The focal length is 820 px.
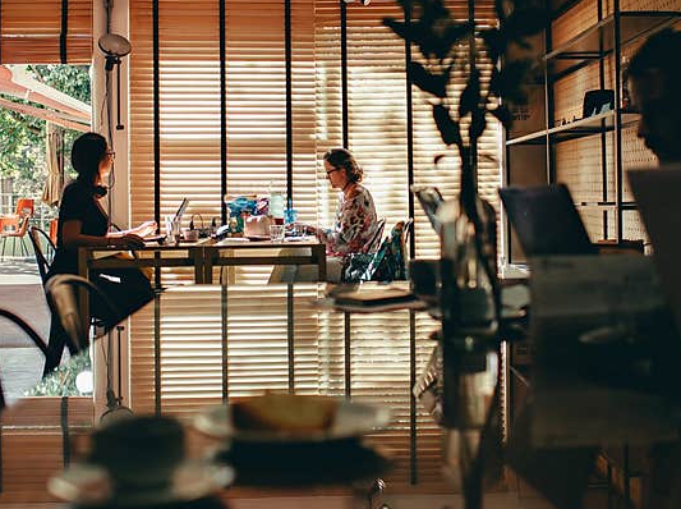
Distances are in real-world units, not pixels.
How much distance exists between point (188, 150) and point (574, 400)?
20.8 ft

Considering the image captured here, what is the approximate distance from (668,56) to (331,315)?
1117 mm

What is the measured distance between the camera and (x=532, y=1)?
1.31 m

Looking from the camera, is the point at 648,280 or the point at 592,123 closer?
the point at 648,280

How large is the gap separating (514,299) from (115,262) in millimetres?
2978

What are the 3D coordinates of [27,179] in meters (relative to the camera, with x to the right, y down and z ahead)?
(-5.92, -1.43, 15.64)

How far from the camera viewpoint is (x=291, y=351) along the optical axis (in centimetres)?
143

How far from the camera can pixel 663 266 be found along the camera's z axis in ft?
2.92

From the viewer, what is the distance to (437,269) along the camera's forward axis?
1.70 m

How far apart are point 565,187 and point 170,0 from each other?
6019mm

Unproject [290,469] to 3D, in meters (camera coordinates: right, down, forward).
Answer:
(-0.04, 0.19, 0.74)

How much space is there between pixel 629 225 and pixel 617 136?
1.00 meters

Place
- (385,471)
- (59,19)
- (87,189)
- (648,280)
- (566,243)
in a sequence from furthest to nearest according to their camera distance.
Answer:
(59,19) > (87,189) > (566,243) > (648,280) > (385,471)

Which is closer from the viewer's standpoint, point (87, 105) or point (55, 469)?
point (55, 469)

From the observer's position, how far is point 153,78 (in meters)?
7.00

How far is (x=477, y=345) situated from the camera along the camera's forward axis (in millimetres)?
1410

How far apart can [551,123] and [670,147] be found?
433cm

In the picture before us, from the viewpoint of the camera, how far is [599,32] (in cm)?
509

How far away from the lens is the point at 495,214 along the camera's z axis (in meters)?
1.47

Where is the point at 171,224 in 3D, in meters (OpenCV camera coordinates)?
(-1.11, -0.20, 5.45)

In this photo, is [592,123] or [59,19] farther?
[59,19]

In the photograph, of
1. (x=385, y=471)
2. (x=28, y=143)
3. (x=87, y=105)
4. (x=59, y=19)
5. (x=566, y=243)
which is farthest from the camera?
(x=28, y=143)

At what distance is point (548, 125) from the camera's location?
625 cm
